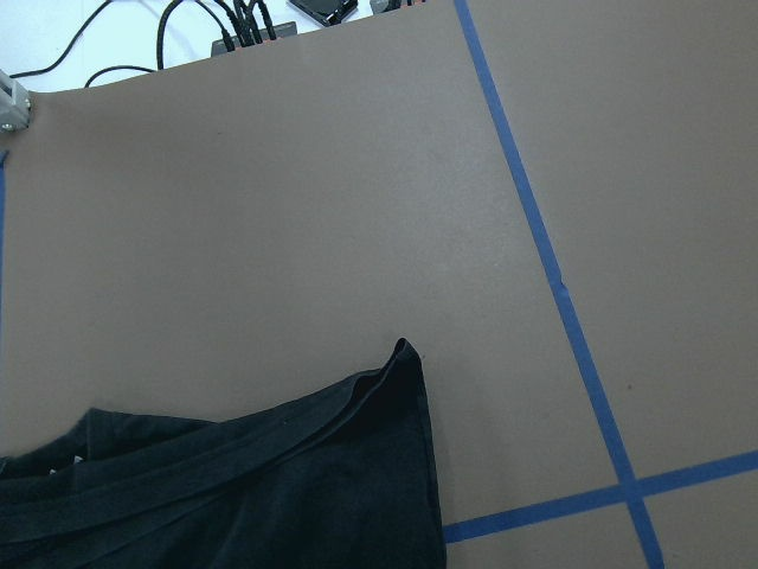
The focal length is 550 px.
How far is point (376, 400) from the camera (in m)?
0.351
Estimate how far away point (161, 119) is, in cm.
45.0
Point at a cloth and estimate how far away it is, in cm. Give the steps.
Position in the image: (316, 480)
Edges: (27, 454), (432, 454)
Size in pixels = 432 - 27 = 405 px
Real size ≈ 26.9 cm
Distance from the camera = focal length × real size / size in pixels = 550 × 26.9 / 405 = 36.5 cm
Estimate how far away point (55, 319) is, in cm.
39.7
